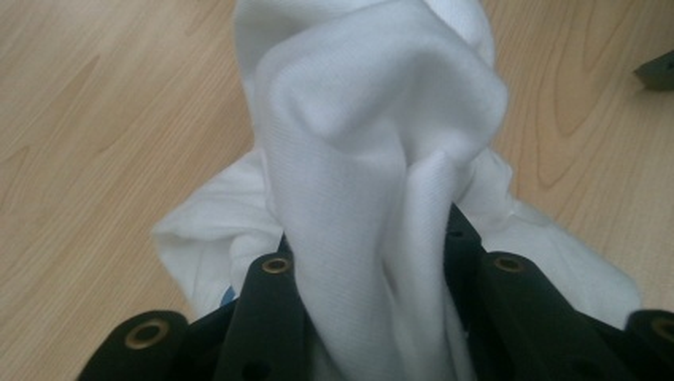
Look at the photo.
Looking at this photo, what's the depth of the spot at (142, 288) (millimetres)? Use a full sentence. The camera is separated from the spot at (142, 288) by 167 mm.
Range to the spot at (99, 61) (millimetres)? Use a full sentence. The estimated depth of the spot at (99, 61) from the camera is 225 mm.
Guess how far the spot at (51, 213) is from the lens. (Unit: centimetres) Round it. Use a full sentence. In this image, the depth of the spot at (51, 213) is roughly 19 cm.
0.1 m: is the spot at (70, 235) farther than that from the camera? Yes.
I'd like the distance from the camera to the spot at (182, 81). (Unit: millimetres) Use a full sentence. In this image, the depth of the spot at (182, 81) is roughly 207 mm.
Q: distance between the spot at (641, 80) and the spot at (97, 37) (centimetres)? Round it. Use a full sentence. Taking depth into account, the spot at (641, 80) and the spot at (97, 37) are 32 cm apart.
